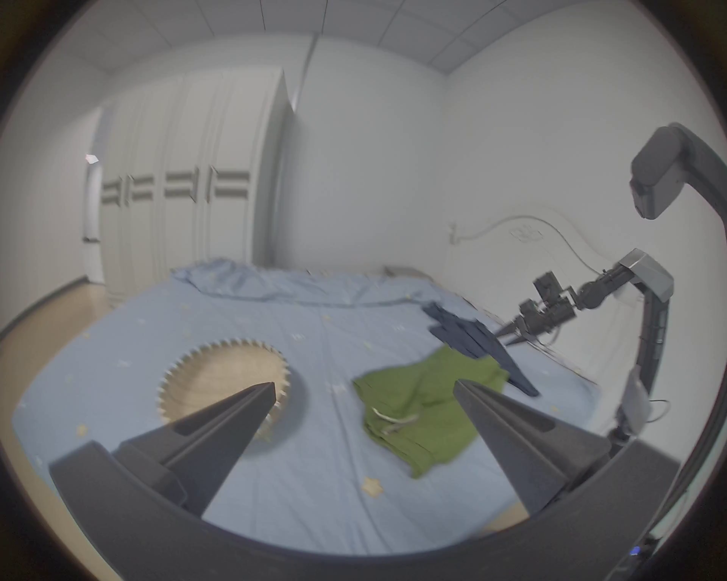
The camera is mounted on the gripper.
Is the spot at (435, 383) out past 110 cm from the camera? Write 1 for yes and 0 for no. 0
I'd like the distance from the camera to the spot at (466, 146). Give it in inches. 51.2 in.
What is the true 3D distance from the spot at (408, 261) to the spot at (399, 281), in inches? 39.0 in.
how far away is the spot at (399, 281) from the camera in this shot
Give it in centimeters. 120.9 cm.
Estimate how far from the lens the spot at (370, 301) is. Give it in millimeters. 988 mm.
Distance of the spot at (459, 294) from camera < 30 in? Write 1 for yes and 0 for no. 0
